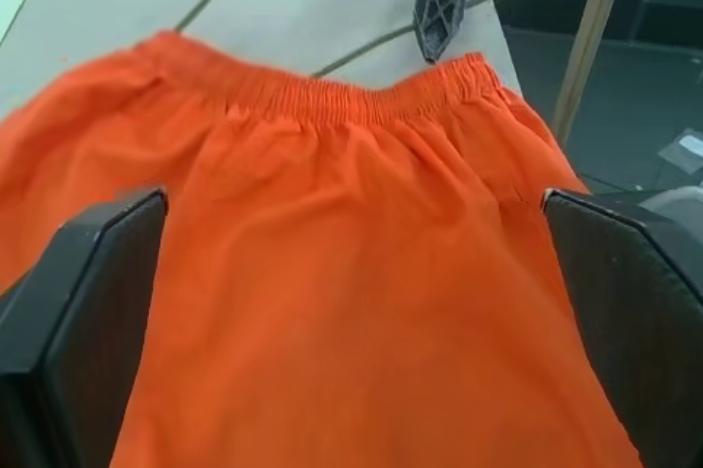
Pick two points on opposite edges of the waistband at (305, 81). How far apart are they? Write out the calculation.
Actual span ~ 19.6 cm
Opposite edges: (156, 72), (485, 94)
Apparent span = sqrt((485 - 156)**2 + (94 - 72)**2) = 330 px
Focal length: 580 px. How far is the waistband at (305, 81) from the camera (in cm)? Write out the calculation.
Depth = focal length * actual span / apparent span = 580 * 19.6 / 330 = 34.4 cm
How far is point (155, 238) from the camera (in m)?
0.100
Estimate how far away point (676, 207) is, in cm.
40.7
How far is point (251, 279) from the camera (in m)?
0.271
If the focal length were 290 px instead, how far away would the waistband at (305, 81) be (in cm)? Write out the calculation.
Depth = focal length * actual span / apparent span = 290 * 19.6 / 330 = 17.2 cm
